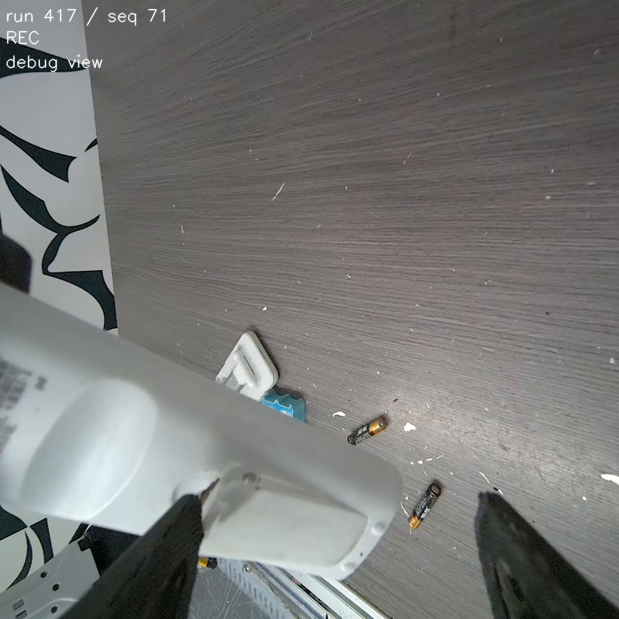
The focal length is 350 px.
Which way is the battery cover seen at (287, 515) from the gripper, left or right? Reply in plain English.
left

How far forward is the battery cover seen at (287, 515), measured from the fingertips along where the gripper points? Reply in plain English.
Still 12 mm.

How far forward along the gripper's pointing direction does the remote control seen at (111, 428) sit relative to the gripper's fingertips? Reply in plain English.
6 mm in the pointing direction.

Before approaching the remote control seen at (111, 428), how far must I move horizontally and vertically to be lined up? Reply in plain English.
Needs 58 mm left and 22 mm up to point at the remote control seen at (111, 428).

